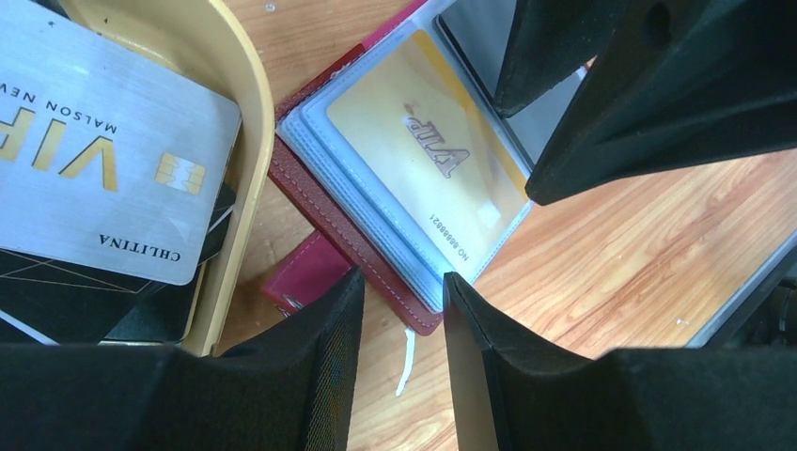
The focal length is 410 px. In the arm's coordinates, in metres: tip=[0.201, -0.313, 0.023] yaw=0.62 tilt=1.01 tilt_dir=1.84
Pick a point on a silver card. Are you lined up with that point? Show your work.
Silver card: at (103, 178)
Where the gripper would land if it went straight down: (394, 278)
Offset right in the picture ≈ -0.089 m
Offset up in the picture ≈ 0.027 m
Picture right, in the arm's axes = (cos(yaw), sin(yaw)) = (cos(0.62), sin(0.62)) = (0.814, 0.581)
Picture up, in the arm's axes = (-sin(yaw), cos(yaw)) = (-0.581, 0.814)
Move = offset right × picture right + offset up × picture up = -0.089 × (0.814, 0.581) + 0.027 × (-0.581, 0.814) = (-0.088, -0.030) m
Goal = tip + move = (0.201, -0.313) + (-0.088, -0.030) = (0.113, -0.343) m
Distance to move = √((-0.088)² + (-0.030)²) = 0.093 m
Lined up (within 0.02 m)? 0.093 ≥ 0.02, so no
